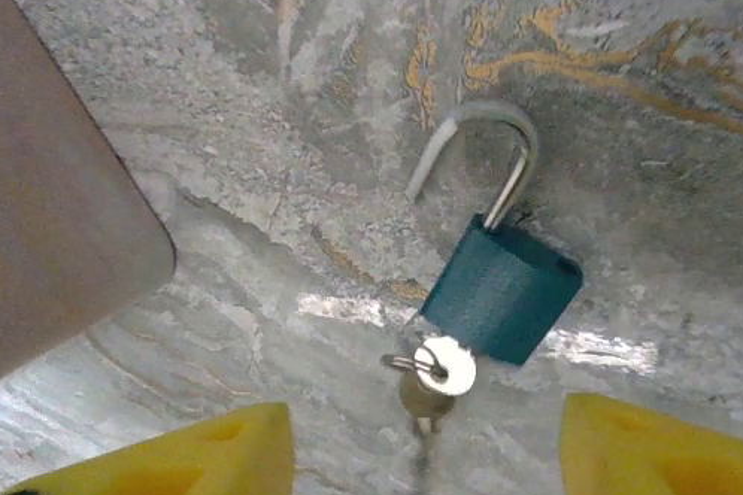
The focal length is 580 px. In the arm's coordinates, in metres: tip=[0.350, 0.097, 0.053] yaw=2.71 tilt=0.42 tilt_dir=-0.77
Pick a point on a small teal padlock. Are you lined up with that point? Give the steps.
Small teal padlock: pixel (506, 292)
Spot straight below the gripper: (473, 350)
Offset right in the image ≈ 0.006 m
Offset up in the image ≈ 0.014 m
Image right, in the arm's axes = (cos(yaw), sin(yaw)) = (cos(2.71), sin(2.71)) = (-0.908, 0.418)
Image up, in the arm's axes = (-sin(yaw), cos(yaw)) = (-0.418, -0.908)
Move = offset right * image right + offset up * image up = 0.006 * (-0.908, 0.418) + 0.014 * (-0.418, -0.908) = (-0.011, -0.010) m
Goal = tip + move = (0.350, 0.097) + (-0.011, -0.010) = (0.339, 0.087) m
Length of the move = sqrt((-0.011)^2 + (-0.010)^2) = 0.015 m
Lined up (within 0.02 m)? 0.015 < 0.02, so yes
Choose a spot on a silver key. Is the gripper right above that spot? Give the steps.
Silver key: pixel (446, 367)
Spot straight below the gripper: (473, 350)
Offset right in the image ≈ -0.010 m
Offset up in the image ≈ -0.014 m
Image right, in the arm's axes = (cos(yaw), sin(yaw)) = (cos(2.71), sin(2.71)) = (-0.908, 0.418)
Image up, in the arm's axes = (-sin(yaw), cos(yaw)) = (-0.418, -0.908)
Move = offset right * image right + offset up * image up = -0.010 * (-0.908, 0.418) + (-0.014) * (-0.418, -0.908) = (0.015, 0.009) m
Goal = tip + move = (0.350, 0.097) + (0.015, 0.009) = (0.365, 0.106) m
Length of the move = sqrt(0.015^2 + 0.009^2) = 0.017 m
Lined up (within 0.02 m)? 0.017 < 0.02, so yes
